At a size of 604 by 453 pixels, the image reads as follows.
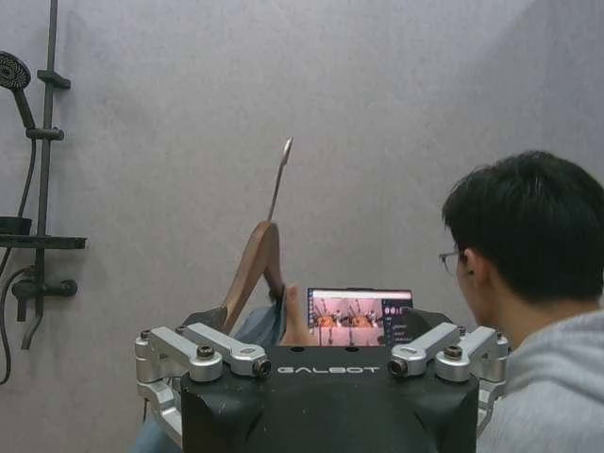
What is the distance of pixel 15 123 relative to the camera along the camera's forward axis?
1.284 metres

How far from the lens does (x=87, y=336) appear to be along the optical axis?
1.296 m

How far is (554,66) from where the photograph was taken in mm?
1392

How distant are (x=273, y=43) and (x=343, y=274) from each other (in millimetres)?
892

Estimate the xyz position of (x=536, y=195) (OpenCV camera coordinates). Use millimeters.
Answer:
(300, -42, 461)

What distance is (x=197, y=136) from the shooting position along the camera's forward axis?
1.335 metres

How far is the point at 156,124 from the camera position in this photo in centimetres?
132.3

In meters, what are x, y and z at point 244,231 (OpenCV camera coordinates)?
(-0.192, 0.010, 1.341)

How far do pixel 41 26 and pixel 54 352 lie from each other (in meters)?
1.152

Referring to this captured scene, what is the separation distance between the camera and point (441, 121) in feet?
4.620

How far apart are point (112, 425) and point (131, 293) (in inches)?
18.54

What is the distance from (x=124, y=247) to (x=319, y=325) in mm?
742

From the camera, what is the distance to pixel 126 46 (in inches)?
51.87

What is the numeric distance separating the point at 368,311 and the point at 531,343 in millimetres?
785

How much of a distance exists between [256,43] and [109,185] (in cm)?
74.0

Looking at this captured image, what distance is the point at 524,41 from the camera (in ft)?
4.715

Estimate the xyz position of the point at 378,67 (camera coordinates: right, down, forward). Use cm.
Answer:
(30.6, -61.2, 139.0)

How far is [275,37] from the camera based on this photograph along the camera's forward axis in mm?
1360
